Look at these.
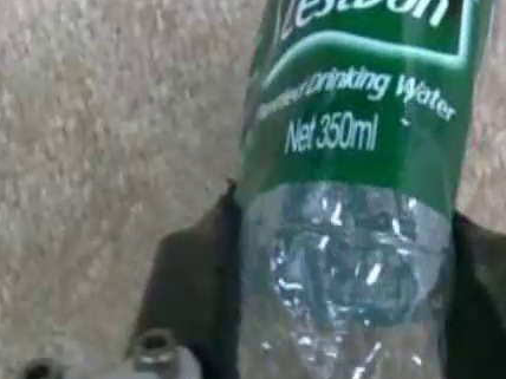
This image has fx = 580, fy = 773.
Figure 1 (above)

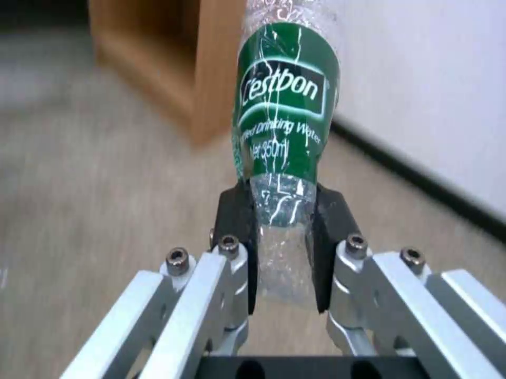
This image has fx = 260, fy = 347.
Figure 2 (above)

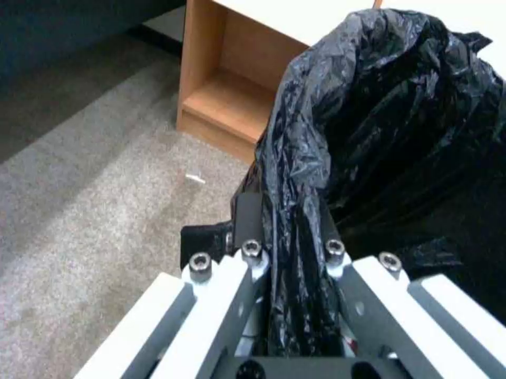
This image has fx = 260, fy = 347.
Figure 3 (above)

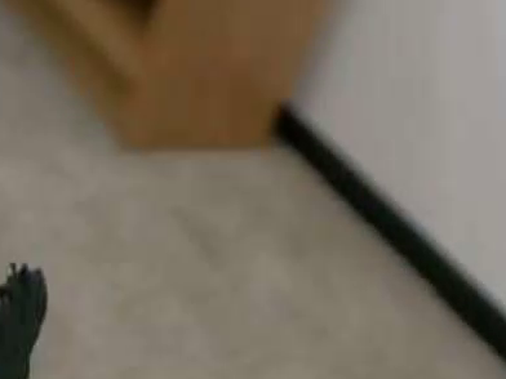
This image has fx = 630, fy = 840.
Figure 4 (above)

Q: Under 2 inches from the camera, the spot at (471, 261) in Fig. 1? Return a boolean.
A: False
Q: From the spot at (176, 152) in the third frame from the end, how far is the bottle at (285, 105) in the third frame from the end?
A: 19.8 inches
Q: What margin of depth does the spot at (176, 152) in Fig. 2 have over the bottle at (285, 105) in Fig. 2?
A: 18.3 inches
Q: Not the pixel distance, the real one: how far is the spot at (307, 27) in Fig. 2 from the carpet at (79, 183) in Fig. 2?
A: 19.0 inches
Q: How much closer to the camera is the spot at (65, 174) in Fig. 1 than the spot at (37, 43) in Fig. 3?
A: 8.9 inches
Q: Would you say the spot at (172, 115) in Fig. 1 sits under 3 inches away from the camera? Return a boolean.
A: False
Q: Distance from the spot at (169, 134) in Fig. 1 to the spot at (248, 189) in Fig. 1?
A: 2.2 inches
